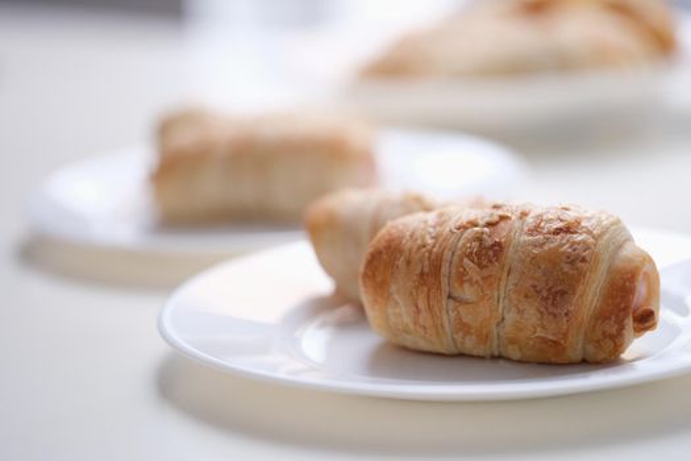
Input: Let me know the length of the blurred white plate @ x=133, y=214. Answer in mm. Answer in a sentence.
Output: At its longest, the blurred white plate @ x=133, y=214 measures roughly 196 mm.
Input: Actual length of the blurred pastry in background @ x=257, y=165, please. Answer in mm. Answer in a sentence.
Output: The longest measurement of the blurred pastry in background @ x=257, y=165 is around 86 mm.
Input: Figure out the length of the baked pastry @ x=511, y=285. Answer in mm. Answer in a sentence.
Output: Measured end to end, the baked pastry @ x=511, y=285 is approximately 85 mm.
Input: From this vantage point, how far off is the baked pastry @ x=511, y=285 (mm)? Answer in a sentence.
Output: In this image, the depth of the baked pastry @ x=511, y=285 is roughly 529 mm.
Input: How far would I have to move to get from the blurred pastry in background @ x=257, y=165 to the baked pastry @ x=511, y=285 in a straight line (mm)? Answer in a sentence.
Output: The blurred pastry in background @ x=257, y=165 and the baked pastry @ x=511, y=285 sit about 216 mm from each other.
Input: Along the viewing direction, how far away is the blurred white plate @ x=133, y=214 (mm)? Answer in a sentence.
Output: The camera is separated from the blurred white plate @ x=133, y=214 by 733 mm.
